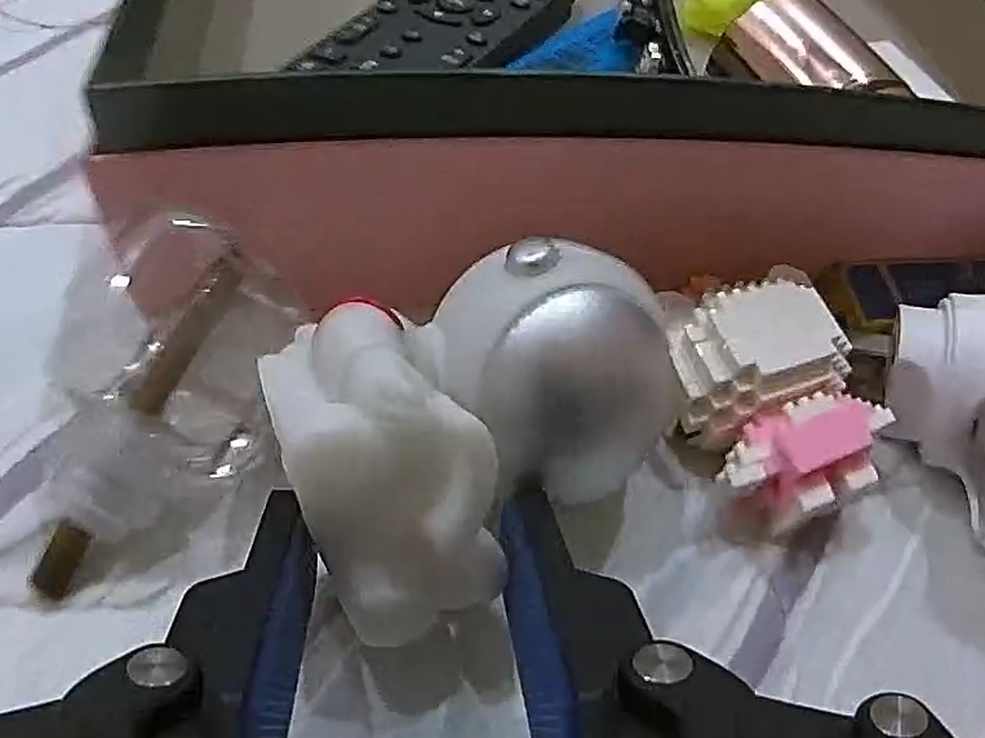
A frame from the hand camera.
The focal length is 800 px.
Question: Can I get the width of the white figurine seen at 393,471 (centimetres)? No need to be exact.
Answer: 3 centimetres

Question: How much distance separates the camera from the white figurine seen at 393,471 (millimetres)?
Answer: 102 millimetres

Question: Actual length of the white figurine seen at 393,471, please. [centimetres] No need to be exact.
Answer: 5 centimetres

